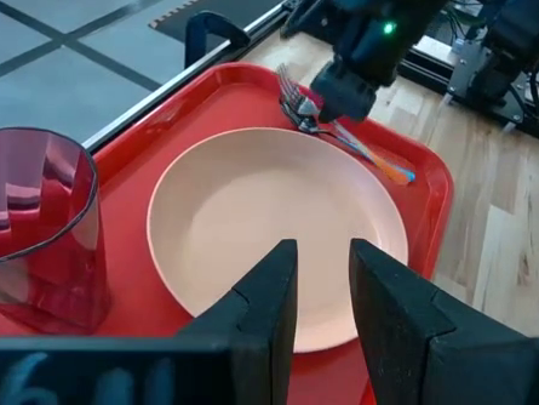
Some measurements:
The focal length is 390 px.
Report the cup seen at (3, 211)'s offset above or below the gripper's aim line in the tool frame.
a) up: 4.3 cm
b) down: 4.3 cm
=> b)
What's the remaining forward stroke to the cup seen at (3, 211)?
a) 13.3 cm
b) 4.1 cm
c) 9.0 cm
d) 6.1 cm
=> a)
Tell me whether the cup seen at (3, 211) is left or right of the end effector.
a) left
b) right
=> a)
